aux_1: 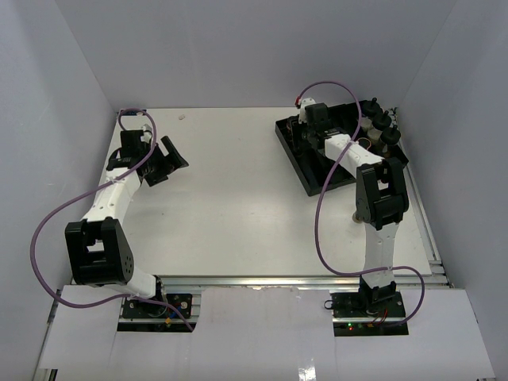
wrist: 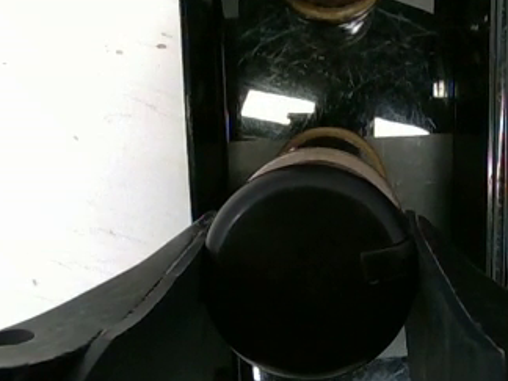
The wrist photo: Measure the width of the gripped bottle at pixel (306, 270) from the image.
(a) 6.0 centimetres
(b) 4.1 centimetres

b

